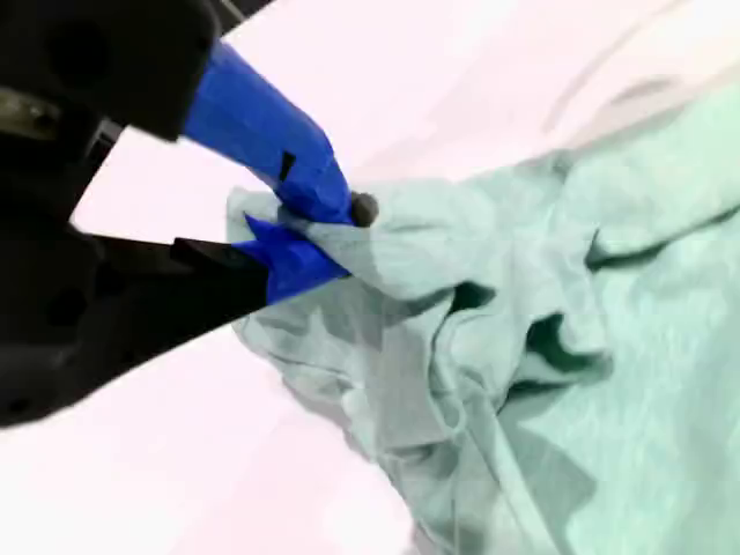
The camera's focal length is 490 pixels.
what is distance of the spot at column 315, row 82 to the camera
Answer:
30.5 cm
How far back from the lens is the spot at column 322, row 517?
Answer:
16.8 cm
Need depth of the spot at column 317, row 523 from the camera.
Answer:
16.8 cm
